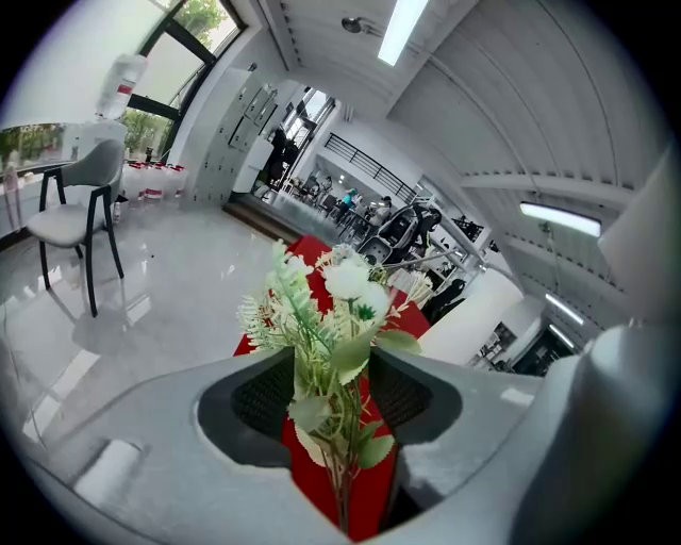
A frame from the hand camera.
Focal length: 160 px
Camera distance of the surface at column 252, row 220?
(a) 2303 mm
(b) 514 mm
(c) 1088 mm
a
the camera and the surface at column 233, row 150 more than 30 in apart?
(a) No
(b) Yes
b
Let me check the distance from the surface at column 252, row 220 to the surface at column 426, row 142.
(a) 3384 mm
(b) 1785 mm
a
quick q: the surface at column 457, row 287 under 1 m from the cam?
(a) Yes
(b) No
b
